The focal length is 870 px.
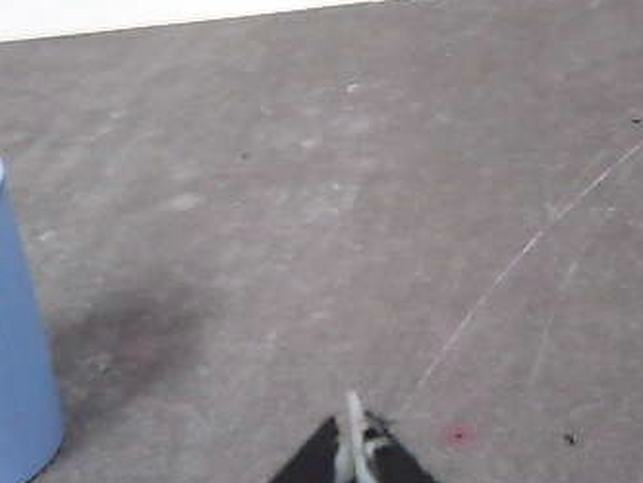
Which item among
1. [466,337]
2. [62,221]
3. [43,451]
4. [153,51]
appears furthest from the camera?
[153,51]

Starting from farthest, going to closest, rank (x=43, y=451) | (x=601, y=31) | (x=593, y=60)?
(x=601, y=31) > (x=593, y=60) > (x=43, y=451)

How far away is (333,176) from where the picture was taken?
0.472m

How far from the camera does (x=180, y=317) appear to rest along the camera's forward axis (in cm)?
38.0

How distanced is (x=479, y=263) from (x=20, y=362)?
0.629 ft

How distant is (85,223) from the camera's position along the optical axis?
1.545 feet

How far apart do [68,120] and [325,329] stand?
0.326 meters

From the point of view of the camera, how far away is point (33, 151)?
56.7cm

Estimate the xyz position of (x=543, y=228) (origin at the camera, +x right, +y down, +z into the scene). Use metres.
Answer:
(0.101, -0.006, 0.392)

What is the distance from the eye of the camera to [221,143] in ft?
1.740

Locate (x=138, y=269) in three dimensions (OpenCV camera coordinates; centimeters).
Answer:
(-8.8, 1.4, 42.2)

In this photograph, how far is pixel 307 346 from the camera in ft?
1.143

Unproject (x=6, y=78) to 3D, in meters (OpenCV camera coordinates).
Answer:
(-0.247, -0.128, 0.702)

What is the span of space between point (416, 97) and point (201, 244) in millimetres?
185

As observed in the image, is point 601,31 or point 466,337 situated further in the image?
point 601,31

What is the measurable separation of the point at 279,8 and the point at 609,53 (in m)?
0.292

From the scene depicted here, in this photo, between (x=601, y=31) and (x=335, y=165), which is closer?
(x=335, y=165)

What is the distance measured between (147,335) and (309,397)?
3.45 inches

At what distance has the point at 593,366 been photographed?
0.310 meters

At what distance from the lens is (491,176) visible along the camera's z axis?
0.441 metres

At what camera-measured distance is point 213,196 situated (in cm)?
47.4

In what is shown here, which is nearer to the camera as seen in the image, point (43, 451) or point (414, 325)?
point (43, 451)

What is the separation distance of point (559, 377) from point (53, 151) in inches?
14.79
